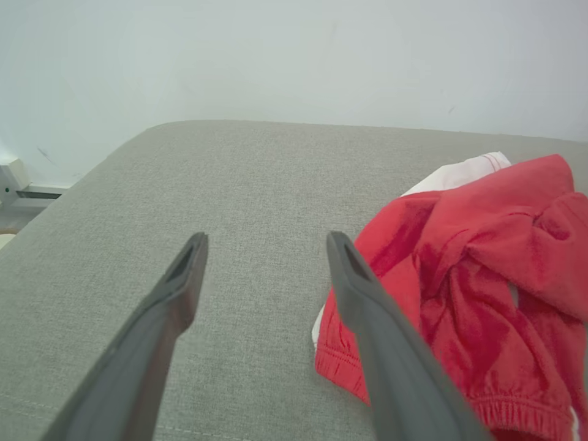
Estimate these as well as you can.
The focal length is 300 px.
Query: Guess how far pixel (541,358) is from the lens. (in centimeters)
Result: 15.9 cm.
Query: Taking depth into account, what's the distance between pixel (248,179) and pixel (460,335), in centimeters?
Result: 25.2 cm.
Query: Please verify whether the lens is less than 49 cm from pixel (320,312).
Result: Yes.
